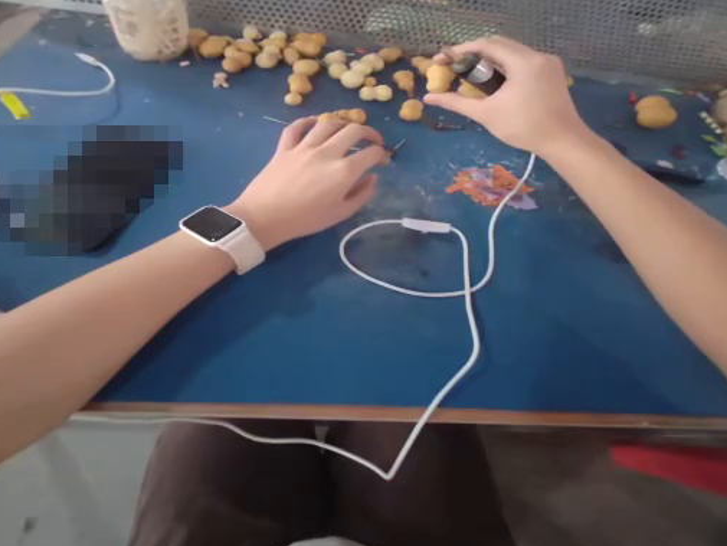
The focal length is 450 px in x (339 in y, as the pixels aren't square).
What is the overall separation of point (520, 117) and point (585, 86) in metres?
0.412

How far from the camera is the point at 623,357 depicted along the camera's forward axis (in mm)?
394

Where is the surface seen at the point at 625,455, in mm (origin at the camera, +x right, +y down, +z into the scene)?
(577, 512, 1217)

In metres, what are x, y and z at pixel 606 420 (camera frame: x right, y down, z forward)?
(0.174, 0.133, 0.385)

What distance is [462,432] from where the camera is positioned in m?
0.629

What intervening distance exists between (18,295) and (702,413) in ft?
1.694

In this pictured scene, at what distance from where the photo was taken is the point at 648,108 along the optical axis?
0.579 meters

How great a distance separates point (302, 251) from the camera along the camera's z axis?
379 millimetres

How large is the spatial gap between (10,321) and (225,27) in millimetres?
524

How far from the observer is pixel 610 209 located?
348 millimetres

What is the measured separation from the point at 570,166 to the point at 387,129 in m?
0.217

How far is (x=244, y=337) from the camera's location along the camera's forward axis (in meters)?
0.340

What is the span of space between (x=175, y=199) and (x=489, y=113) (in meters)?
0.289

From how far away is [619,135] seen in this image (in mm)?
573

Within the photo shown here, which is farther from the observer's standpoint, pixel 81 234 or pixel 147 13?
pixel 147 13

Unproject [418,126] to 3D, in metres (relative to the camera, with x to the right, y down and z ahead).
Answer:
(0.065, -0.226, 0.493)

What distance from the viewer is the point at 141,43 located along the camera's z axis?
1.390 ft

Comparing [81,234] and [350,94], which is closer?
[81,234]

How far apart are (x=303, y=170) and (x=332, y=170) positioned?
2.2 cm

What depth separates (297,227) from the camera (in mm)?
340
